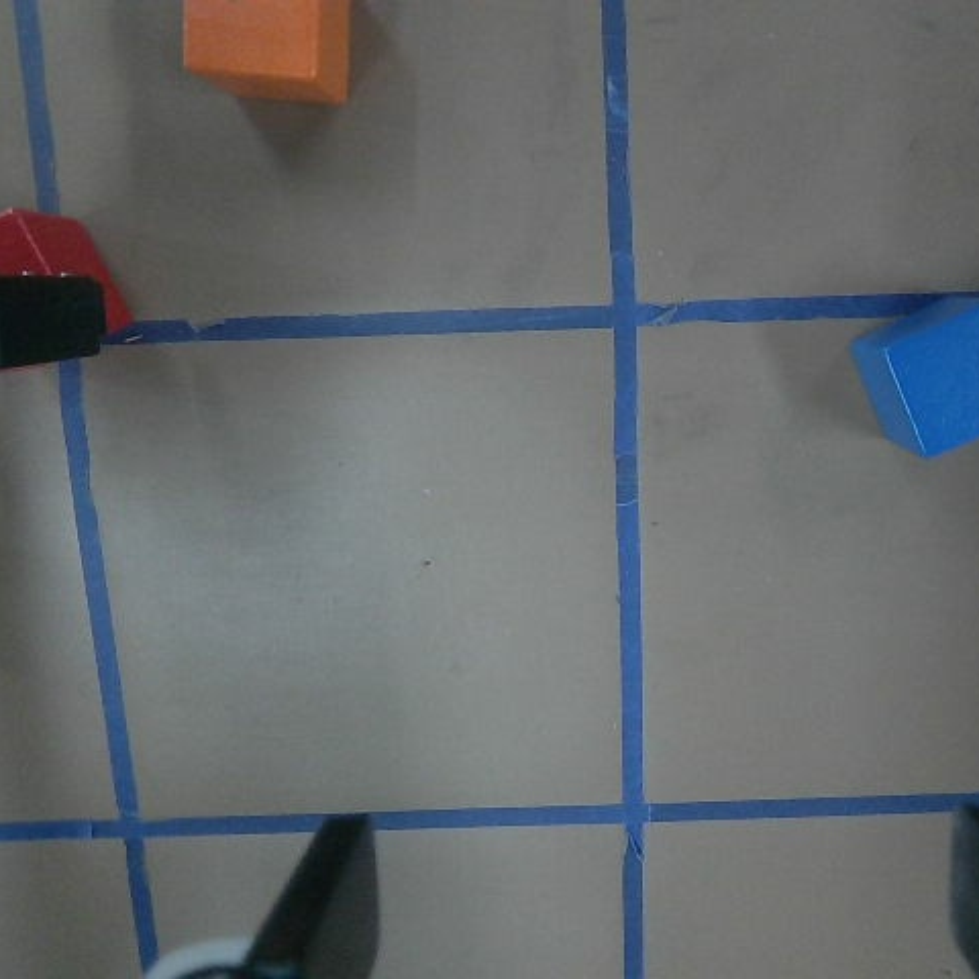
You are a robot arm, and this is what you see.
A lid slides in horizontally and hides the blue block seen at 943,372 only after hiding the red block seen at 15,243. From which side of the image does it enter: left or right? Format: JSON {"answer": "left"}
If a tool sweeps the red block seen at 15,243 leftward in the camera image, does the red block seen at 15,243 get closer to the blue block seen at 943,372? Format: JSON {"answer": "no"}
